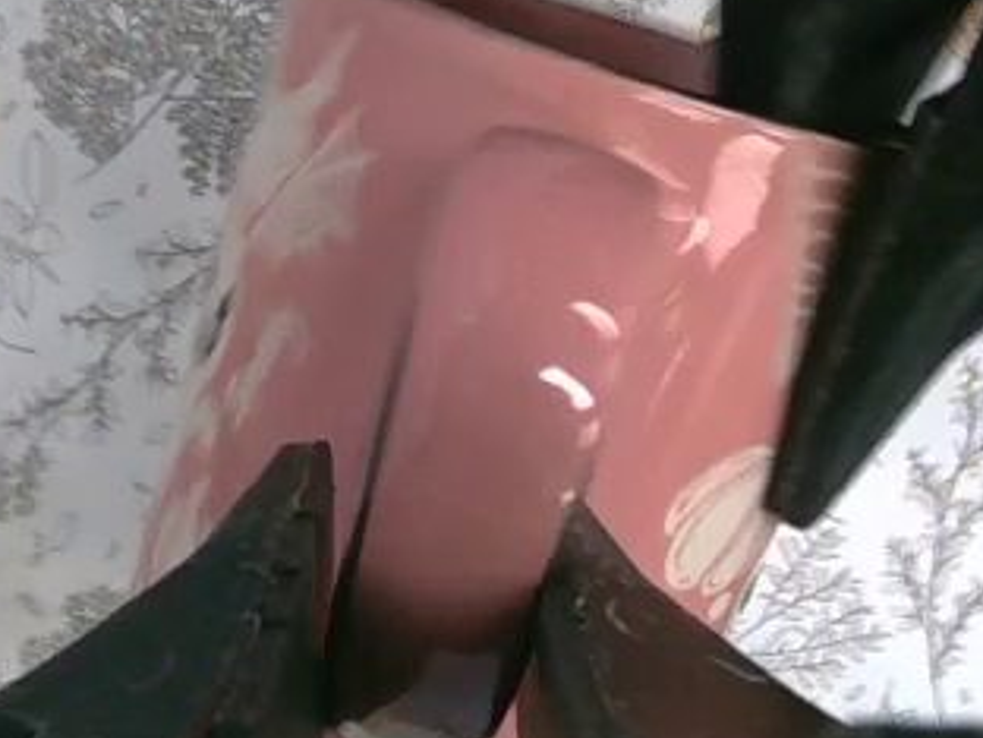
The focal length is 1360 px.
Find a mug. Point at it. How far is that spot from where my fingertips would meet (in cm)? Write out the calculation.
Where the fingertips would meet: at (424, 491), depth ≈ 14.9 cm
Mug: at (524, 234), depth ≈ 11.6 cm
Ahead = object depth − fingertip depth = 11.6 − 14.9 = -3.3 cm
Right of the fingertips ≈ 0.9 cm
Down from the fingertips ≈ -2.6 cm
Total distance = √(ahead² + right² + down²) = √((-3.3)² + 0.9² + (-2.6)²) = 4.3 cm
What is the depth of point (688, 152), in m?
0.139
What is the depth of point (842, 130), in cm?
15.0
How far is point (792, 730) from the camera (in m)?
0.077
